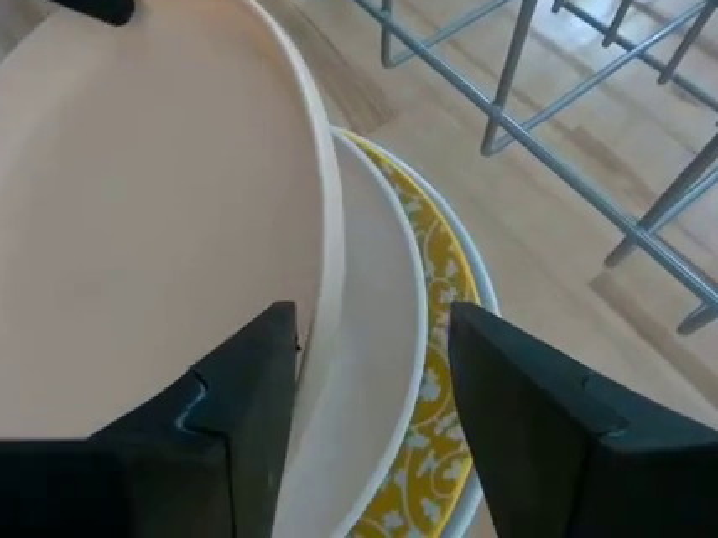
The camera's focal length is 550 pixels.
According to the wrist camera, the yellow patterned plate seen at [418, 495] sits relative to the claw's center line at 8.3 centimetres down.
Taken left-right from the claw, the white plate seen at [339, 460] is located 1.1 centimetres left.
To be in line with the yellow patterned plate seen at [418, 495], the fingertips should slide 1.4 centimetres right.
Pointing the TCP at the white plate seen at [339, 460] means moving it in the image down.
Depth-wise, along the approach, the white plate seen at [339, 460] lies in front of the fingers by 3.1 centimetres.
